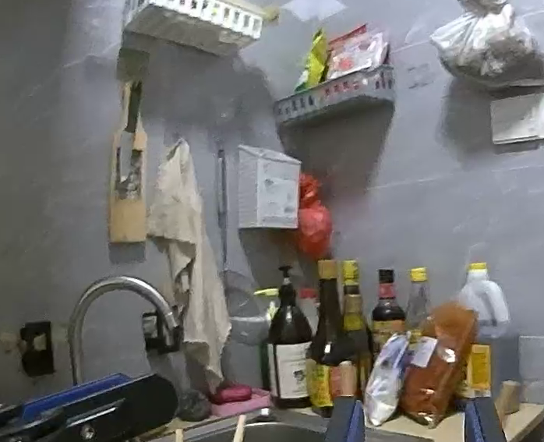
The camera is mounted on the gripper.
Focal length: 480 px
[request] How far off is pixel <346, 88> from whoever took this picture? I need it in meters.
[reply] 0.904 m
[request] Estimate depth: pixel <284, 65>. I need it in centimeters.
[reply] 108.9 cm
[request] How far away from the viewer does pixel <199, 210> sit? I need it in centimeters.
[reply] 85.3 cm
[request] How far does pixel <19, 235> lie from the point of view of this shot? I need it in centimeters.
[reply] 68.5 cm
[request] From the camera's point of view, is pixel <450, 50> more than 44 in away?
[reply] no
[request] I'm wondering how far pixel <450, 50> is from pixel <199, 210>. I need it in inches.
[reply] 20.2 in
